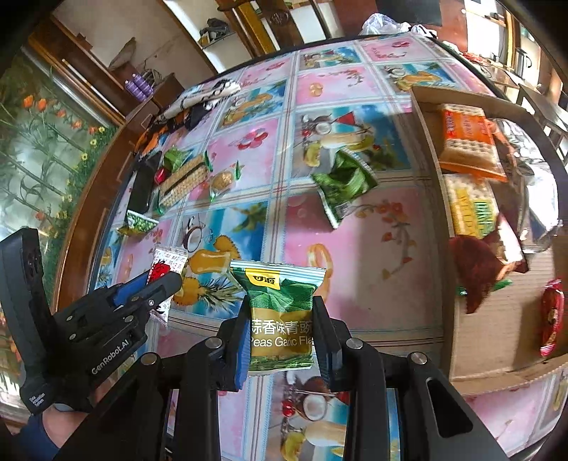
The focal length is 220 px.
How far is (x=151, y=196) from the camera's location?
0.336 metres

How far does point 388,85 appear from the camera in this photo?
0.773 feet

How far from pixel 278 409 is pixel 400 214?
0.198m

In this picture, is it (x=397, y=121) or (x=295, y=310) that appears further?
(x=397, y=121)

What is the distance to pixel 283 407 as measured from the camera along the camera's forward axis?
144 millimetres

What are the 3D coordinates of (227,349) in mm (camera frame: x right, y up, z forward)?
(-21, -41, 77)

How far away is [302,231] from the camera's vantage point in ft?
0.652

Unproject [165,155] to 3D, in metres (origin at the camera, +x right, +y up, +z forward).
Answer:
(-0.192, 0.148, 0.305)

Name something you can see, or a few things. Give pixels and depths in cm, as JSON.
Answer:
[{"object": "dark green packet", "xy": [342, 184], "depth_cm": 16.8}, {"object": "open cardboard box", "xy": [426, 141], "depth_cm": 15.5}, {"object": "long cracker pack", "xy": [183, 179], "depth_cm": 27.5}, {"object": "bundled cloth", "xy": [199, 95], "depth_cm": 36.1}, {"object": "small cookie", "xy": [222, 181], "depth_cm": 24.5}]

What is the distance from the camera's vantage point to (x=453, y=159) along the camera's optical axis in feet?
0.451

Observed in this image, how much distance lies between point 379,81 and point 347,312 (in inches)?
13.28

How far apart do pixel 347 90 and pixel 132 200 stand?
0.425 m

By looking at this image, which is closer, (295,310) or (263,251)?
(295,310)

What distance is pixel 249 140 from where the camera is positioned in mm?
283

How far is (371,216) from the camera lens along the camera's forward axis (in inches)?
7.07

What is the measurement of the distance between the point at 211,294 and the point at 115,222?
332 mm

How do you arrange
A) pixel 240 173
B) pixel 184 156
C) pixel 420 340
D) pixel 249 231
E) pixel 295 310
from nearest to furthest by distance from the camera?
pixel 295 310, pixel 420 340, pixel 249 231, pixel 240 173, pixel 184 156

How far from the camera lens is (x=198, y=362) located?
0.215 feet
